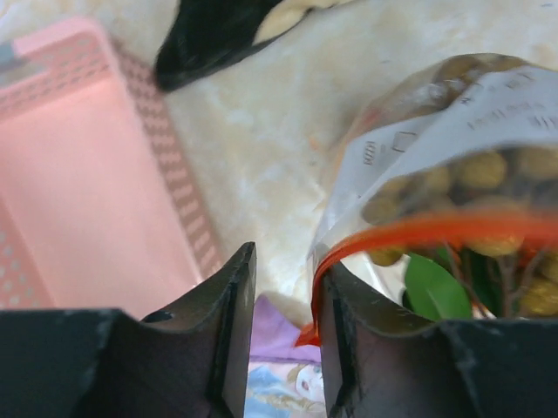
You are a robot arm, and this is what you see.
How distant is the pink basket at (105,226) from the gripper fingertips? About 25.8 centimeters
